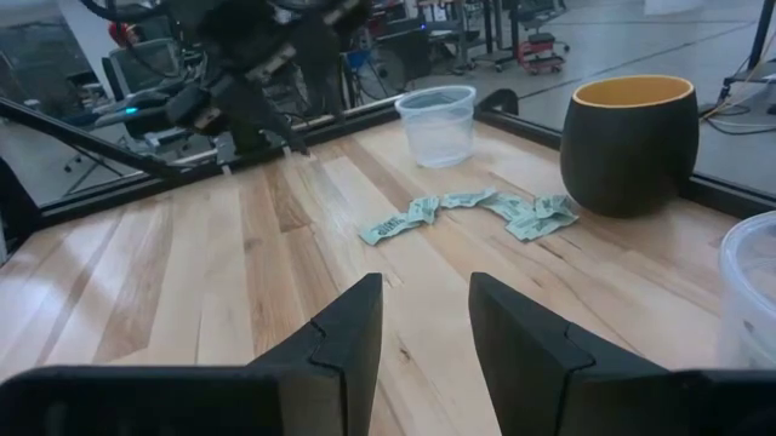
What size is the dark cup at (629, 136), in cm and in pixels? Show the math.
True size ~ 12.8 cm
Opposite edges: (629, 76), (629, 216)
Size in the image = 216 - 76 = 140 px
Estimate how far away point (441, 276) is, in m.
0.334
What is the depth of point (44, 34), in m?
3.269
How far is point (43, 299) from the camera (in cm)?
42.5
